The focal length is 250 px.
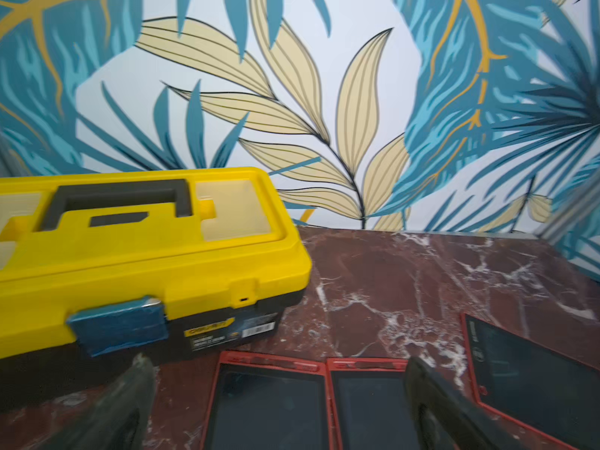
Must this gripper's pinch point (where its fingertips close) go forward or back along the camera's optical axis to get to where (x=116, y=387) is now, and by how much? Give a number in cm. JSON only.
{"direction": "back", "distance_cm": 2.3}

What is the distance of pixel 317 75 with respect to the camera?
39.0cm

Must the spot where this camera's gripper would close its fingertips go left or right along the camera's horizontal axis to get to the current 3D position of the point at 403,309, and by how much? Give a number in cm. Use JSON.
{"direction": "right", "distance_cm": 18.2}

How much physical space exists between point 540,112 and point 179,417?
756mm

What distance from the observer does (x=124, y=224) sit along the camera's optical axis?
22.1cm

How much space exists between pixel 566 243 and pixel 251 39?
896mm

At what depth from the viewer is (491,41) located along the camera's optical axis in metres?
0.42

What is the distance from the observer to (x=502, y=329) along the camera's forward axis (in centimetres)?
46.1

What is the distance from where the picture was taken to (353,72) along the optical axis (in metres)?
0.40

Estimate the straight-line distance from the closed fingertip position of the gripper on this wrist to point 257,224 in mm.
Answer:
177

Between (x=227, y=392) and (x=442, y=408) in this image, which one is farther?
(x=227, y=392)

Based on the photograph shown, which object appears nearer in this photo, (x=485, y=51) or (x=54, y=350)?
(x=54, y=350)

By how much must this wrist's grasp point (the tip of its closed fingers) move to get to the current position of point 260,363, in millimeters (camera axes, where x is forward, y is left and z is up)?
(234, 46, -121)

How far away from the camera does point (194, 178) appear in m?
0.29

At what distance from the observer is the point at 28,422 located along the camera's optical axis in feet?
0.77

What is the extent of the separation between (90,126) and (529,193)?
92.5 centimetres

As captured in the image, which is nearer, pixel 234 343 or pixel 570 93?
pixel 234 343

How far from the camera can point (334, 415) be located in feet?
1.01

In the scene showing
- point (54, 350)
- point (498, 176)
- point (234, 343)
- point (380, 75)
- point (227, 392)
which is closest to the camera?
point (54, 350)

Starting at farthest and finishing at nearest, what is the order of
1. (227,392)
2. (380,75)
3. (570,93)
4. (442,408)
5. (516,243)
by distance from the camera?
(516,243)
(570,93)
(380,75)
(227,392)
(442,408)

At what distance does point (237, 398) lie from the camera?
0.30m

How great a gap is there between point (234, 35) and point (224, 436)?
462mm

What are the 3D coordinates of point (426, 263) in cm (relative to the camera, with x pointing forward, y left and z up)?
(54.8, -25.8, -7.4)

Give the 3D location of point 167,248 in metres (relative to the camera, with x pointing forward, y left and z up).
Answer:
(0.212, 0.117, -0.019)

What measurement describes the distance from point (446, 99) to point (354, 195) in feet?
0.72

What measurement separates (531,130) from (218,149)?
61.4 centimetres

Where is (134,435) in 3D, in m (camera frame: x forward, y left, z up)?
(0.078, 0.054, -0.064)
